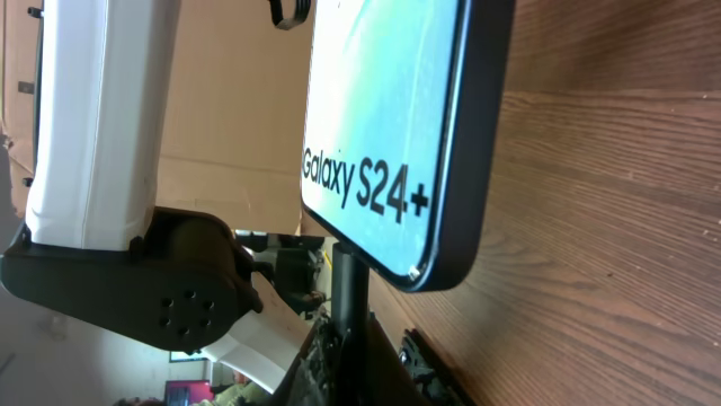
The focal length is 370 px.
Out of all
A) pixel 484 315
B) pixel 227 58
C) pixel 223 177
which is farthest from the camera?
pixel 223 177

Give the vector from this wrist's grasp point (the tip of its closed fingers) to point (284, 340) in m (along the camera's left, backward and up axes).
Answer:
(0.055, -0.184, -0.071)

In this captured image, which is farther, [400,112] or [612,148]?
[612,148]

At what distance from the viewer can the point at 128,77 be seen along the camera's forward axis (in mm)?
189

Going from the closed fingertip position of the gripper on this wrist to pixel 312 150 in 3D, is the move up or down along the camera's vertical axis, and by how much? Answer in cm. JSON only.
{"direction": "up", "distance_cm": 4.9}

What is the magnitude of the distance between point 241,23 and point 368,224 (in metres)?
0.792

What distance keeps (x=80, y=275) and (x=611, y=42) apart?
434 mm

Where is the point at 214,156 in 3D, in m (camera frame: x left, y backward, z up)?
(0.304, -0.780, 0.097)

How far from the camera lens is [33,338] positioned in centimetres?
342.0

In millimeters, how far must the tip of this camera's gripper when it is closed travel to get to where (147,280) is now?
171

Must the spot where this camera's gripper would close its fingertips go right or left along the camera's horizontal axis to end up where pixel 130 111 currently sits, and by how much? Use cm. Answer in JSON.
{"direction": "left", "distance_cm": 12.1}

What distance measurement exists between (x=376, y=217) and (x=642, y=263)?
11.98 inches

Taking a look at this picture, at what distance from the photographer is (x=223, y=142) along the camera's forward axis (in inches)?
30.69

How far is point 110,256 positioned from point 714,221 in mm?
383

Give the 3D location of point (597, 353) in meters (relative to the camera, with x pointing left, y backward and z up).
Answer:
(-0.202, -0.305, -0.128)

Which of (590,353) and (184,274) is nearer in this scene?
(184,274)

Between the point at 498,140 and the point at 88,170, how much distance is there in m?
0.400

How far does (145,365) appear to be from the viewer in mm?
3789

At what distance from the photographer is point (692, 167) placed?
0.255 m

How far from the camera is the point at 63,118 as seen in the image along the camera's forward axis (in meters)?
0.187

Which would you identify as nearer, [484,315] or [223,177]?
[484,315]

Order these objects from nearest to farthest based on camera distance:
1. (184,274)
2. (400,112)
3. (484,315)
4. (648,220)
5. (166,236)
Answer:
(400,112) → (184,274) → (166,236) → (648,220) → (484,315)

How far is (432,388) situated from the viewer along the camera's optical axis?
0.462m

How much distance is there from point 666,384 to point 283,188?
0.721 m

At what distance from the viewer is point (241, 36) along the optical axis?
742mm

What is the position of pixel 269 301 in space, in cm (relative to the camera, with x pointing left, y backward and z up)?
(6.8, -28.4, -7.8)

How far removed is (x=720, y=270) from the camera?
237 mm
